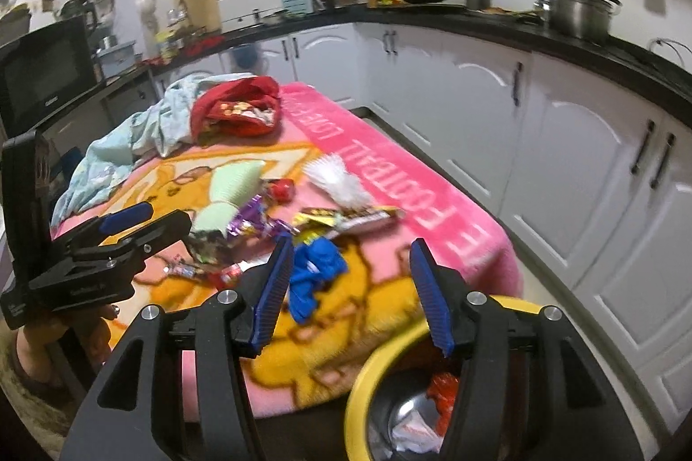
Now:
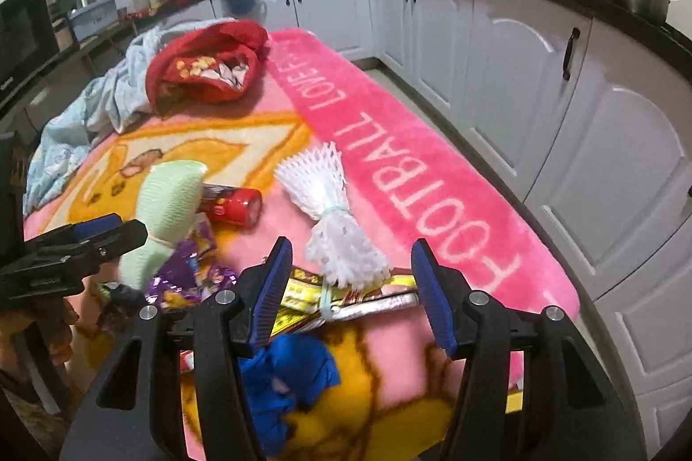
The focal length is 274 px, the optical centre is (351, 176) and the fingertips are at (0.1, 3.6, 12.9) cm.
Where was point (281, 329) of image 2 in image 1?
[314, 236]
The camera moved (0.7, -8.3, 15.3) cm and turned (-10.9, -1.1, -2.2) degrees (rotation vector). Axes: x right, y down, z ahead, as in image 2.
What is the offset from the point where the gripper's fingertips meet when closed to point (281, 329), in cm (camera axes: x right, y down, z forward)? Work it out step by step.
Same point in image 1: (314, 236)
Lens distortion: too large to triangulate
Estimated depth ≈ 14.0 cm
Right of the camera ≈ -4.1 cm
Down from the camera ≈ 9.0 cm
From the fingertips = (right, down, depth) - fingertips = (-4.1, 9.0, 14.0) - (0.1, 3.6, 12.9) = (-4.2, 5.4, 1.1) cm
Between the fingers? no
